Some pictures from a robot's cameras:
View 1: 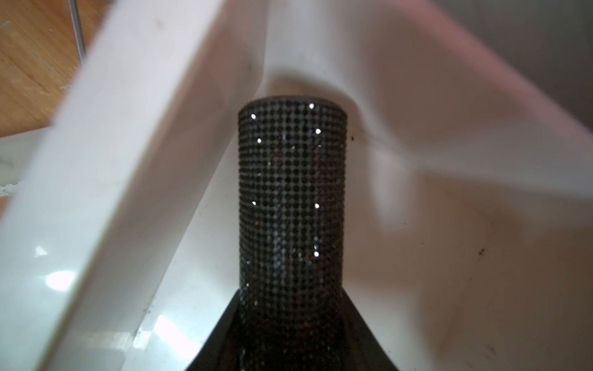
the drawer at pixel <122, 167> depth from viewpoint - 3.9 cm
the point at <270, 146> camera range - 6.1 cm
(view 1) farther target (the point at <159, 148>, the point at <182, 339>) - the point at <182, 339>
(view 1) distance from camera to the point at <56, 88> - 20.7 cm
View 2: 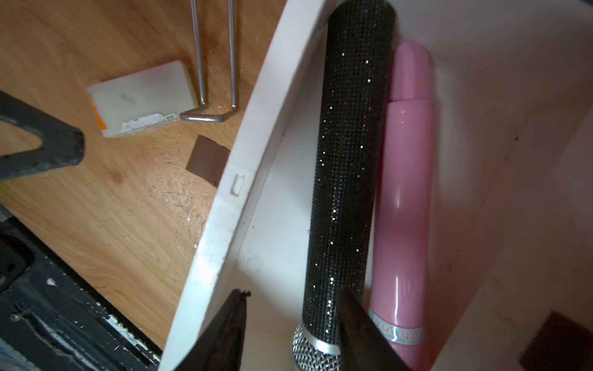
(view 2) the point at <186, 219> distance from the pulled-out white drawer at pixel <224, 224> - 17.7 cm
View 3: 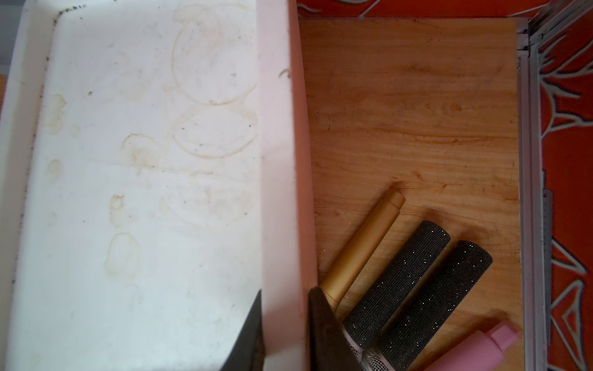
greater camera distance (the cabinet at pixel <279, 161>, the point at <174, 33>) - the point at <174, 33>
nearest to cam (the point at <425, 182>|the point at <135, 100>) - the point at <135, 100>
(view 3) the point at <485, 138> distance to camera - 32.5 cm
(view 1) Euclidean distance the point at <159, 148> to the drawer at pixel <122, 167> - 0.7 cm
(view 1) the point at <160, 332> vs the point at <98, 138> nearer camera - the point at <98, 138>
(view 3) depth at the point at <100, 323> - 11.0 cm
